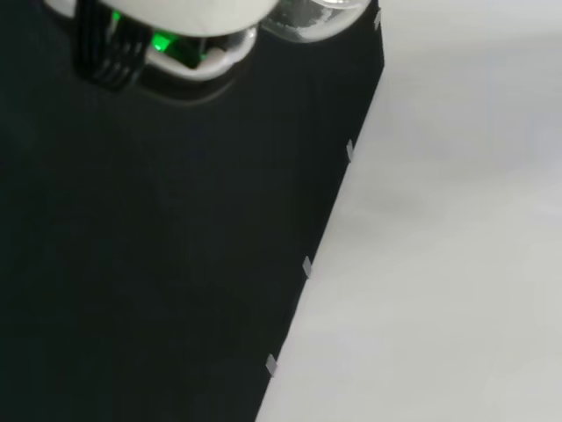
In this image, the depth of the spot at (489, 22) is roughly 1058 mm.
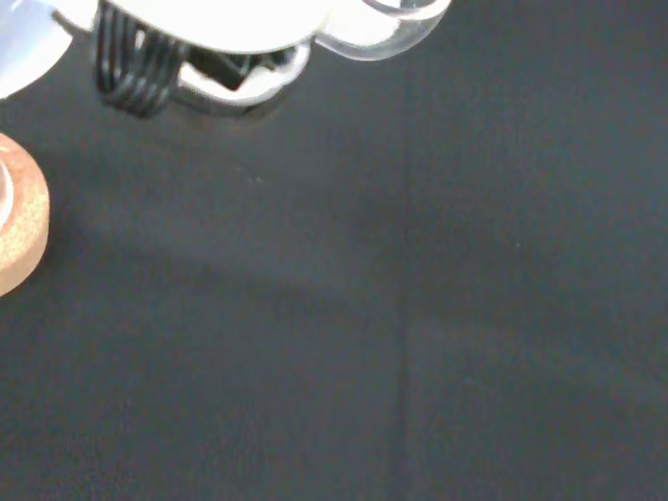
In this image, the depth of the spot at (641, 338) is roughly 451 mm.
